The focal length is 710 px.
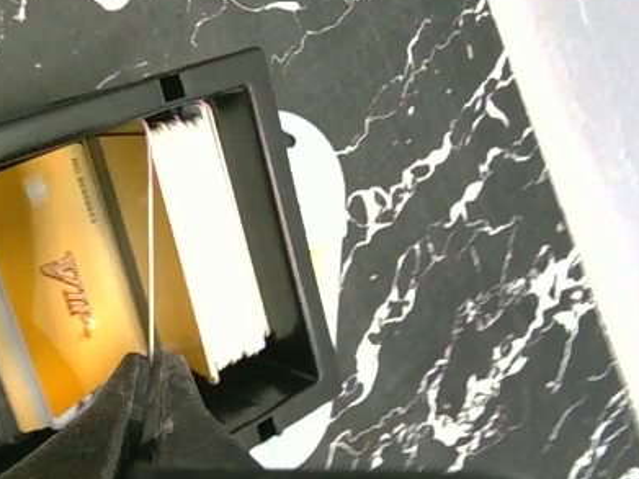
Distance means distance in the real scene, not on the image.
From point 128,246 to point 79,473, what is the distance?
0.17 m

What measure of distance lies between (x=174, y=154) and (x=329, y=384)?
95mm

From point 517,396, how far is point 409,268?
0.13 metres

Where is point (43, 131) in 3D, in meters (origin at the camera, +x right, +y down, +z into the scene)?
(-0.070, -0.028, 0.173)

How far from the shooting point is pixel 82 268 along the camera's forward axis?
0.777ft

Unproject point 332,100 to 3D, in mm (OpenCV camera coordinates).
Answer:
(4, -64, 340)

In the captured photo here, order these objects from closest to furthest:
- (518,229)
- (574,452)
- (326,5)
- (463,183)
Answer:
(326,5) → (463,183) → (518,229) → (574,452)

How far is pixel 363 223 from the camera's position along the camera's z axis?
35.9 cm

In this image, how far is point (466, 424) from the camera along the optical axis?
1.396 feet

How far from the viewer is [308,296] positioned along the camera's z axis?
0.803 ft

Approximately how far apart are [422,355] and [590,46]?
0.607ft

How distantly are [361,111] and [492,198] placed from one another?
4.34 inches

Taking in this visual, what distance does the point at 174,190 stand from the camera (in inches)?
8.66

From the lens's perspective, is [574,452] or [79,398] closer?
[79,398]

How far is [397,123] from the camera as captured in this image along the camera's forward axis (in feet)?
1.21

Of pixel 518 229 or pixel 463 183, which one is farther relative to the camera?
pixel 518 229

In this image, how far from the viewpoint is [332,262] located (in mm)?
348

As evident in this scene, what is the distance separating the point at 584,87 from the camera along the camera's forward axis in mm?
427

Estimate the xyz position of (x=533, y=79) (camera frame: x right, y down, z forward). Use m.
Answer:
(0.116, -0.089, 0.430)

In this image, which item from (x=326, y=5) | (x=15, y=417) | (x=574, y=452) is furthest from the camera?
(x=574, y=452)

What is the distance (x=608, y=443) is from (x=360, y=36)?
35.1 centimetres

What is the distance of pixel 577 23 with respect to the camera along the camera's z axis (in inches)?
15.99
